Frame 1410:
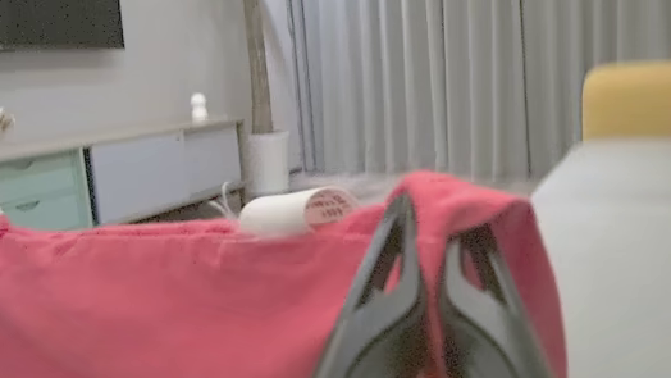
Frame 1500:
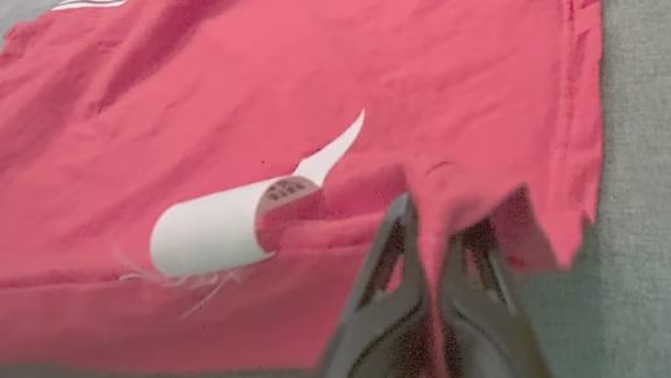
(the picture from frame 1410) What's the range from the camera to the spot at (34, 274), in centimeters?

Around 25.5cm.

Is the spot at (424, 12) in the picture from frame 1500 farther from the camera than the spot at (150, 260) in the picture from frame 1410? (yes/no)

Yes.

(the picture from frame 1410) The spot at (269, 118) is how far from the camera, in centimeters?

Around 380.9cm.

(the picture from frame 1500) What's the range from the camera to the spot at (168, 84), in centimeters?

Around 32.2cm.

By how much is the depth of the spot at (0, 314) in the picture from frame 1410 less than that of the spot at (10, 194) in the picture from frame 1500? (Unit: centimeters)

4.7cm.

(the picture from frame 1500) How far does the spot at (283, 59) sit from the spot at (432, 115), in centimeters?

Around 9.0cm.

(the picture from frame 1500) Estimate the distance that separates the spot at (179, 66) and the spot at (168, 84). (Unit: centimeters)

Around 1.3cm.

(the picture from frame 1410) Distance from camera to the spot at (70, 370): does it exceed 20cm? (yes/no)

Yes.

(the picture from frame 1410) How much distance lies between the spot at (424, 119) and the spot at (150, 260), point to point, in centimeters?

Around 381.5cm.

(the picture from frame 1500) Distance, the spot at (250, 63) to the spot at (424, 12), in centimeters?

Around 8.5cm.

